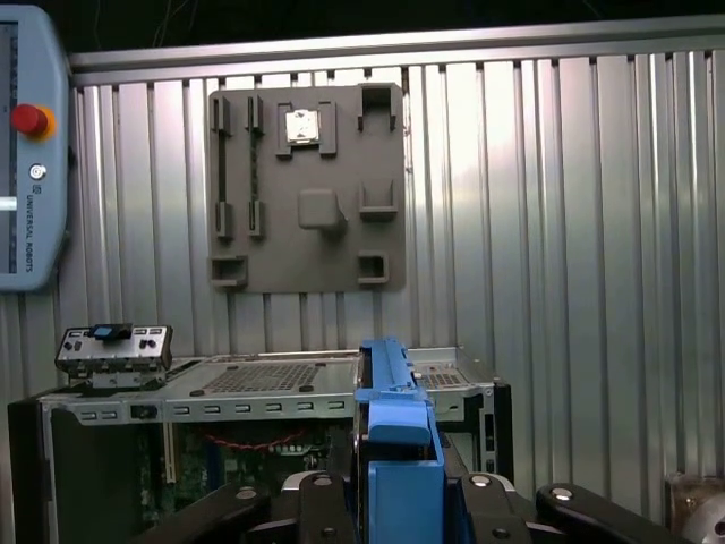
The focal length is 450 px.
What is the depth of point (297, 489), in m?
0.109
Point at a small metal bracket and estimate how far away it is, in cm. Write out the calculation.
Pixel: (112, 346)
Opposite edges: (57, 357), (171, 357)
Size in pixels = 171 - 57 = 114 px
Actual size ≈ 9.1 cm
Depth = focal length × actual size / size in pixels = 450 × 9.1 / 114 = 35.9 cm
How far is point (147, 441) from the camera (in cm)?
47.3
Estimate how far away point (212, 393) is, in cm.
32.7
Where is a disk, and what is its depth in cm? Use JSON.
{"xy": [391, 414], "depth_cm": 13.1}
